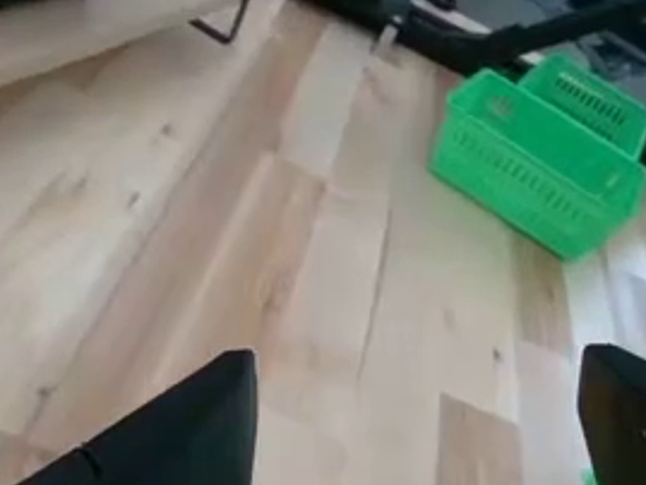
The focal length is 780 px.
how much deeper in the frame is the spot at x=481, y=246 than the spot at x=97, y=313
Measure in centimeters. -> 18.3 centimeters
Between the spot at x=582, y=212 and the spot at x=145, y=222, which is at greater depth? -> the spot at x=582, y=212
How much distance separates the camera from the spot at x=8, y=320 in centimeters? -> 31.6 centimeters
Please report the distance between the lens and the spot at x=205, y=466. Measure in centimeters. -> 8.0 centimeters
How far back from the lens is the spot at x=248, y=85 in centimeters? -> 55.6 centimeters
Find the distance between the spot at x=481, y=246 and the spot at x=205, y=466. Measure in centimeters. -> 45.9 centimeters
